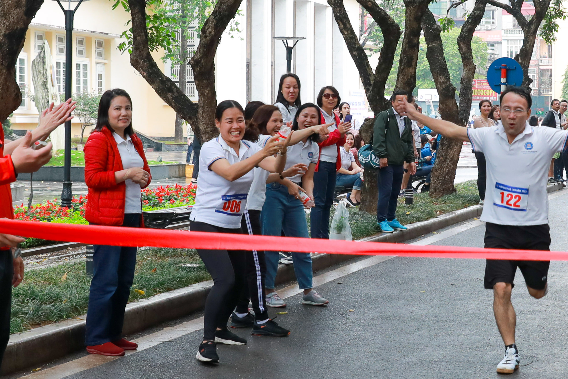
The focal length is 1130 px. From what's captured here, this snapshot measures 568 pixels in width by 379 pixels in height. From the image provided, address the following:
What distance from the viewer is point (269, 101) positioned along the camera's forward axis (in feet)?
179

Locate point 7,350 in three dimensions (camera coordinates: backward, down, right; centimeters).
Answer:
(-694, 98, -168)

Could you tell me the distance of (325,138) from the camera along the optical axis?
34.5 feet

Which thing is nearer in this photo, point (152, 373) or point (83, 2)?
point (152, 373)

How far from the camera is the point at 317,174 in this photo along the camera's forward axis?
1132 centimetres

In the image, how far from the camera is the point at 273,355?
7.55 m

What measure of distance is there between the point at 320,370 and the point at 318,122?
2799 millimetres

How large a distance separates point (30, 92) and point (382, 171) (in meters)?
27.2

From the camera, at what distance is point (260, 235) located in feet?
20.7

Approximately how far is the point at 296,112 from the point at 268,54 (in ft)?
148

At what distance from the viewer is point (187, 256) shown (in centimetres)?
1116

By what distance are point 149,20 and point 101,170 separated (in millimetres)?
6983

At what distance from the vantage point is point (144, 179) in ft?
23.9

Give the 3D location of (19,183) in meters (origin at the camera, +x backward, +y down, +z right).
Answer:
(-24.88, -0.13, -5.79)

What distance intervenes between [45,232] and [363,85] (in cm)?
1525

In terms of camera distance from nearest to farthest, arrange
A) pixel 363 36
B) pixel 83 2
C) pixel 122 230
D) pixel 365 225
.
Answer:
pixel 122 230 → pixel 365 225 → pixel 83 2 → pixel 363 36

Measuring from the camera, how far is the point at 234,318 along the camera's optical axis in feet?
28.2

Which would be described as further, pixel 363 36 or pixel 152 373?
pixel 363 36

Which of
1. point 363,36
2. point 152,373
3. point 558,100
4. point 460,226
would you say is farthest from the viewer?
point 363,36

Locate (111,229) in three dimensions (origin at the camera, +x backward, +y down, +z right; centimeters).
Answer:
(-465, 16, -71)

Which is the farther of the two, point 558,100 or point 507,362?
point 558,100

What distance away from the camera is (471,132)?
7443 millimetres

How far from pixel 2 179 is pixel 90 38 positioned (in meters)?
38.5
